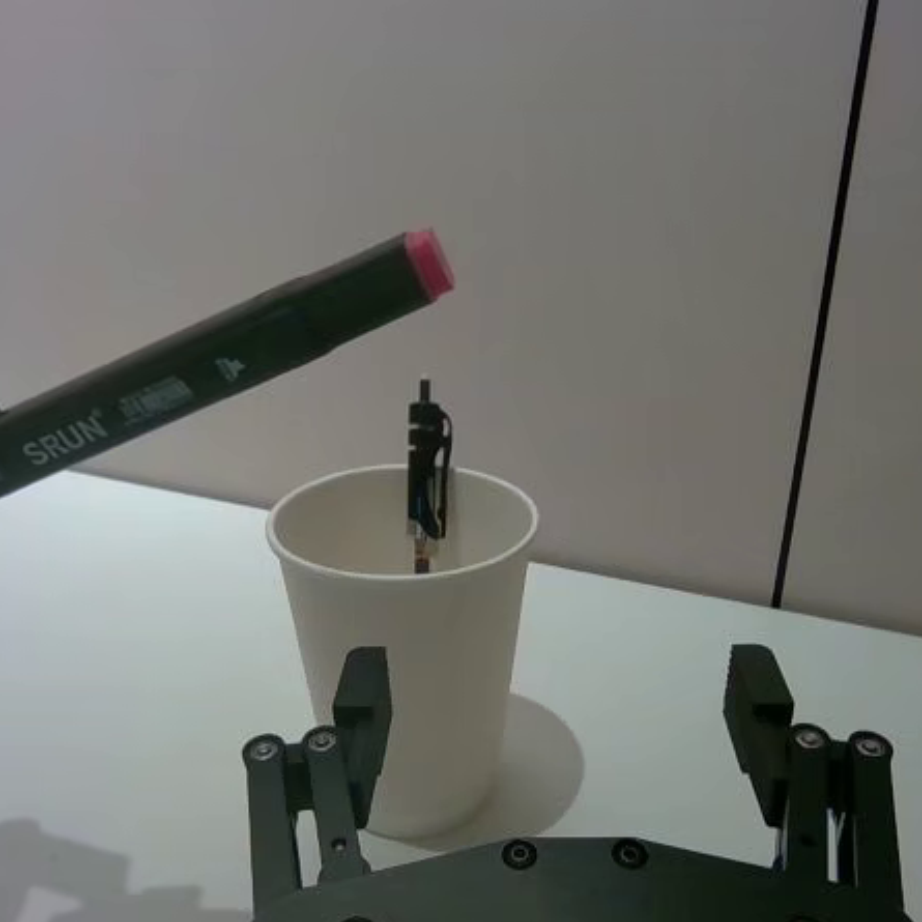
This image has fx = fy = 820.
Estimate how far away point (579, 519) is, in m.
0.464
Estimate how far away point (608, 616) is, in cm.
42.7
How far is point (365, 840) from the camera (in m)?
0.288
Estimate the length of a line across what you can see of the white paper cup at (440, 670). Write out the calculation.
Actual span: about 12.7 cm
Opposite edges: (387, 467), (476, 806)
Span in the image = sqrt((476 - 387)^2 + (806 - 467)^2) = 350 px
